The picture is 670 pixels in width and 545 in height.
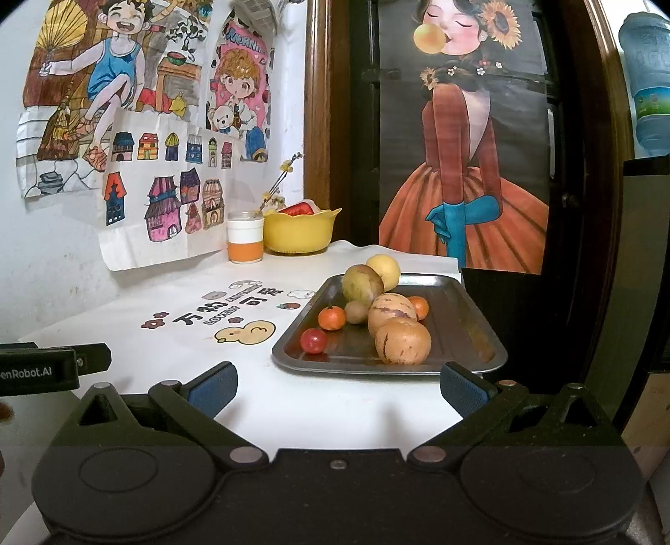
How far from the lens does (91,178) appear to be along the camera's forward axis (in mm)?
327

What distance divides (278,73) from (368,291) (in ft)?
2.47

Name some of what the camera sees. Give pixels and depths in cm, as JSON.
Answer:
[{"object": "yellow bowl", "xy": [303, 231], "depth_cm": 68.8}, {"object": "cherry tomato", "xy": [313, 340], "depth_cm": 28.2}, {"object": "metal tray", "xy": [465, 330], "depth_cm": 31.8}, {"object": "white-and-orange cup", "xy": [246, 237], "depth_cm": 63.4}, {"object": "green-brown mango", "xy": [362, 285], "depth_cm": 37.9}, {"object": "kiwi", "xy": [356, 311], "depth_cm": 34.6}]

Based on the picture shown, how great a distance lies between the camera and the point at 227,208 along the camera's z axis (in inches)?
25.47

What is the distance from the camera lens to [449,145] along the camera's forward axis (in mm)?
906

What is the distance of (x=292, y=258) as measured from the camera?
69.9 cm

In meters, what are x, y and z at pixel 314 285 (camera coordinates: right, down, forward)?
(-0.038, -0.006, 0.508)

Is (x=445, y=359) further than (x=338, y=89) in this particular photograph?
No

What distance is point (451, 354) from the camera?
27.0 cm

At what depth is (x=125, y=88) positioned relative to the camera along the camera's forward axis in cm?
33.0

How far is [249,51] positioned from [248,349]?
730 mm

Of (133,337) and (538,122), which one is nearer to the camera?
(133,337)

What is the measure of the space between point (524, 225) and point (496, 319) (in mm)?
351

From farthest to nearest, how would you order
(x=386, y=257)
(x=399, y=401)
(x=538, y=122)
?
(x=538, y=122) → (x=386, y=257) → (x=399, y=401)

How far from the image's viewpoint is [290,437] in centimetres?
18.0

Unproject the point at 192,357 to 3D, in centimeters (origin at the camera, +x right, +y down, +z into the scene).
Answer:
(-13.8, 6.5, 26.9)

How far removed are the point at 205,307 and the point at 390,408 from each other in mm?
294

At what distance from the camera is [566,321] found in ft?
3.04
